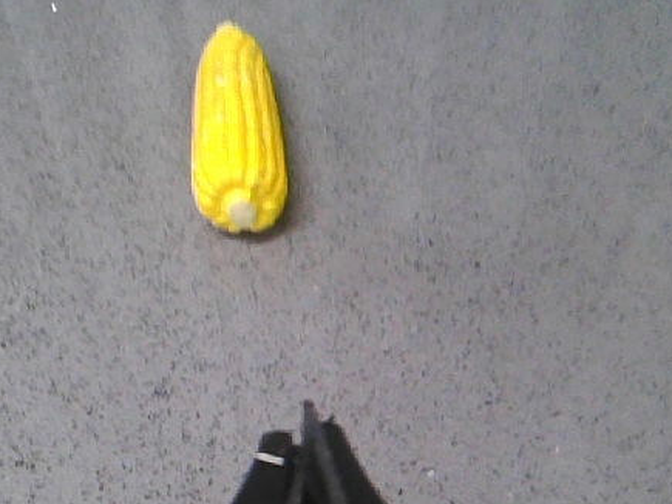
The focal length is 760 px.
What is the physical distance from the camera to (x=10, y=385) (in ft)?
1.109

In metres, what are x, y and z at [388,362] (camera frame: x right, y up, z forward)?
(0.024, -0.051, 0.350)

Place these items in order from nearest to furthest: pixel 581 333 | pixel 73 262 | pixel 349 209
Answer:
pixel 581 333, pixel 73 262, pixel 349 209

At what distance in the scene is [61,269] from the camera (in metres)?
0.388

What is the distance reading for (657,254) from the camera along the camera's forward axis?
398 mm

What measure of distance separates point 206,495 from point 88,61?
336mm

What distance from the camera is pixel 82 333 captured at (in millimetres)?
360

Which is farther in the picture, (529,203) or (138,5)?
(138,5)

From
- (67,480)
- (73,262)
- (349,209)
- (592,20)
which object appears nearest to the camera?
(67,480)

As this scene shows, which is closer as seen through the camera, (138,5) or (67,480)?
(67,480)

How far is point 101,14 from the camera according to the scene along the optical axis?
56.3cm

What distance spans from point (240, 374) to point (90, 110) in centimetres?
23.0

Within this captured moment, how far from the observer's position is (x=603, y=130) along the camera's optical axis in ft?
1.536

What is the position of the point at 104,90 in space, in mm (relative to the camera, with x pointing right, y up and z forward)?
(-152, 106, 497)

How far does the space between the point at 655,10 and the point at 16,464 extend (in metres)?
0.510

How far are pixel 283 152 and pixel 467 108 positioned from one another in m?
0.135

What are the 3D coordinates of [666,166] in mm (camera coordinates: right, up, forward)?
(186, 48, 446)

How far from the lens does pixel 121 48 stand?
531 mm

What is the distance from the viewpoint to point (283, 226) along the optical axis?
16.16 inches

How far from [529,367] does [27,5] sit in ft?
1.499

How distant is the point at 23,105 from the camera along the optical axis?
485mm

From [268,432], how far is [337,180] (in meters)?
0.167

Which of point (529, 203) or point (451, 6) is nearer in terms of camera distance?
point (529, 203)
